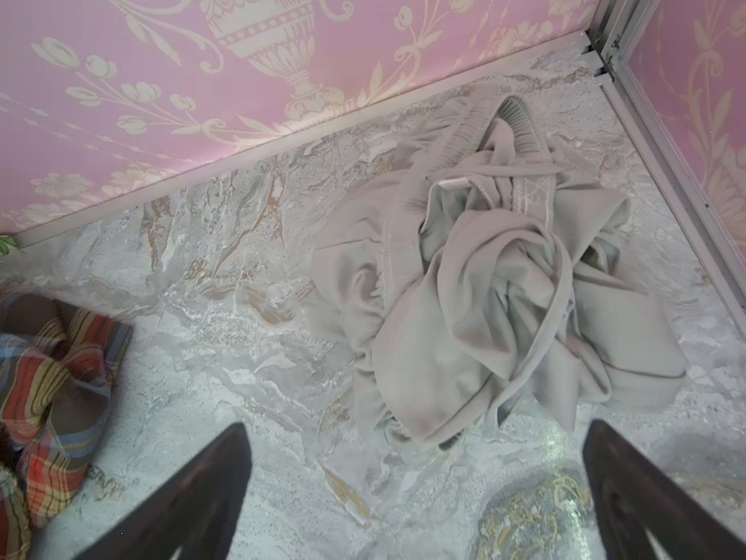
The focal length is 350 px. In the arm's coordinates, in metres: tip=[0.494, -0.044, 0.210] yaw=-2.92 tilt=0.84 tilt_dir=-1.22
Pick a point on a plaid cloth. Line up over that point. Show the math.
Plaid cloth: at (18, 357)
Spot straight below the gripper: (442, 407)
Error right in the picture ≈ -0.330 m
Error up in the picture ≈ 0.033 m
Picture right, in the arm's axes = (cos(yaw), sin(yaw)) = (cos(-2.92), sin(-2.92)) = (-0.976, -0.220)
Picture up, in the arm's axes = (-sin(yaw), cos(yaw)) = (0.220, -0.976)
Move = error right × picture right + error up × picture up = -0.330 × (-0.976, -0.220) + 0.033 × (0.220, -0.976) = (0.329, 0.040) m
New position = tip + move = (0.494, -0.044) + (0.329, 0.040) = (0.823, -0.004) m
Length of the move = √(0.329² + 0.040²) = 0.331 m
Lined up before moving (within 0.02 m)? 0.331 ≥ 0.02, so no
